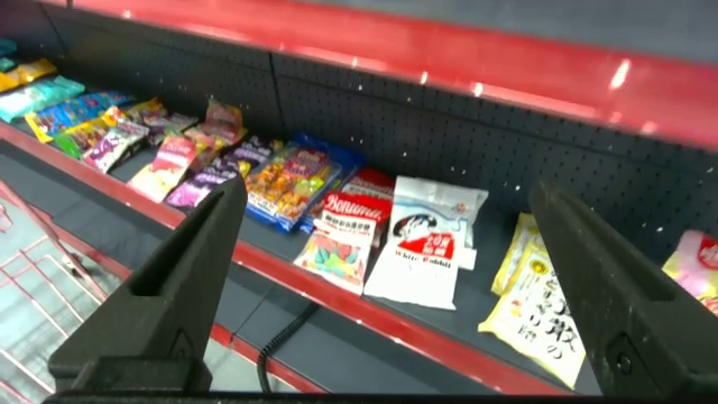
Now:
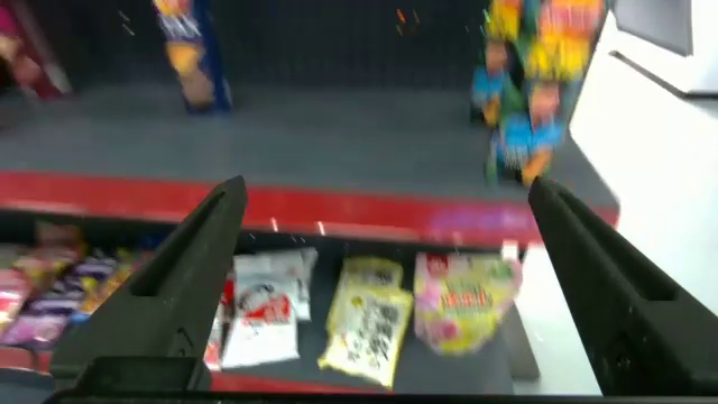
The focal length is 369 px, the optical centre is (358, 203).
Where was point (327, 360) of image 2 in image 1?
[490, 326]
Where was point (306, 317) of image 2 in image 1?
[470, 266]
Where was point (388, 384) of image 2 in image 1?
[569, 381]
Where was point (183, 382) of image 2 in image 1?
on the gripper
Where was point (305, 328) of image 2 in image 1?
[466, 278]
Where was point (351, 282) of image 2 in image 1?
[531, 243]
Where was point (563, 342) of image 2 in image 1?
out of view
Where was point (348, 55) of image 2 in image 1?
out of view
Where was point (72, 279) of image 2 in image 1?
[229, 160]
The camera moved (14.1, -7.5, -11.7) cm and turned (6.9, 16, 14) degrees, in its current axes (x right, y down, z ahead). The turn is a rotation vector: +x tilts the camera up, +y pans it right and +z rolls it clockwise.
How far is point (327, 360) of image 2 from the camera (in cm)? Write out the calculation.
Same point in image 1: (490, 326)
Lens distortion: small
Without the rotation = (490, 326) rotated by (-6.9, -16, -14) degrees = (416, 344)
Disparity in x = 416 − 327 = 89 px
Pixels from centre = 416 − 358 = 58 px
Depth = (focal length × move right − pixels from centre × move ahead) ÷ disparity = (369 × 14.1 − 58 × (-11.7)) ÷ 89 = (5202.9 − (-678.6)) ÷ 89 = 5881.5 ÷ 89 = 66.1 cm
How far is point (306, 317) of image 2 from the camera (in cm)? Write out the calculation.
Same point in image 1: (470, 266)
Lens distortion: small
Without the rotation = (470, 266) rotated by (-6.9, -16, -14) degrees = (383, 292)
Disparity in x = 383 − 306 = 77 px
Pixels from centre = 383 − 358 = 25 px
Depth = (focal length × move right − pixels from centre × move ahead) ÷ disparity = (369 × 14.1 − 25 × (-11.7)) ÷ 77 = (5202.9 − (-292.5)) ÷ 77 = 5495.4 ÷ 77 = 71.4 cm
